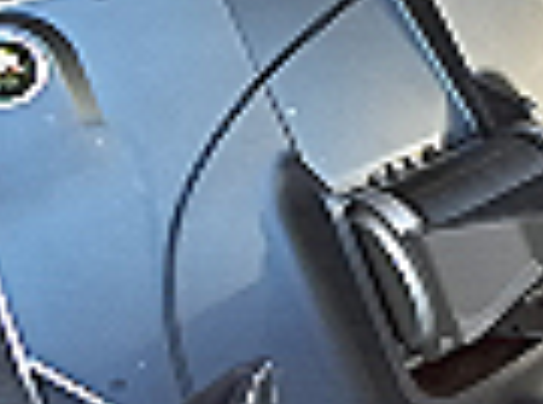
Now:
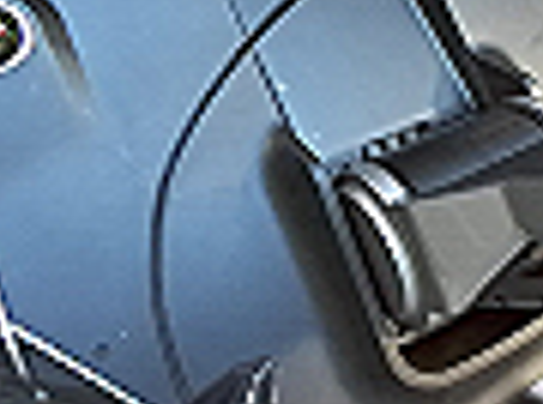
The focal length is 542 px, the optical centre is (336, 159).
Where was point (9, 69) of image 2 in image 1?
[24, 101]
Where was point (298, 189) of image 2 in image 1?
[309, 215]
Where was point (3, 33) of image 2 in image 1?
[18, 68]
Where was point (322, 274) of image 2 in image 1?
[334, 300]
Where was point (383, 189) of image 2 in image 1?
[395, 219]
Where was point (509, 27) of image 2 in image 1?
[509, 51]
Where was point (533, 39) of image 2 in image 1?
[532, 63]
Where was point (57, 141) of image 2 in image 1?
[71, 173]
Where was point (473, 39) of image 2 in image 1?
[474, 62]
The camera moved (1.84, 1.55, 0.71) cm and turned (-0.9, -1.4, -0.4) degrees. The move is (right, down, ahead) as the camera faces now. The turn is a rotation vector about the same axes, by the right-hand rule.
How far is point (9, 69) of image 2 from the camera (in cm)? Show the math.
Match in image 1: (24, 101)
Lens distortion: small
Corrected for the turn = (24, 101) rotated by (0.9, 1.4, 0.4) degrees = (41, 91)
Disparity in x = 41 - 9 = 32 px
Pixels from centre = 41 - 336 = -295 px
Depth = (focal length × move right - pixels from centre × move ahead) / disparity = (542 × 1.84 - (-295) × 0.71) / 32 = (997.28 - (-209.45)) / 32 = 1206.73 / 32 = 37.7 cm
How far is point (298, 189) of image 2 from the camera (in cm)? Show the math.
Match in image 1: (309, 215)
Lens distortion: small
Corrected for the turn = (309, 215) rotated by (0.9, 1.4, 0.4) degrees = (322, 206)
Disparity in x = 322 - 298 = 24 px
Pixels from centre = 322 - 336 = -14 px
Depth = (focal length × move right - pixels from centre × move ahead) / disparity = (542 × 1.84 - (-14) × 0.71) / 24 = (997.28 - (-9.94)) / 24 = 1007.22 / 24 = 42.0 cm
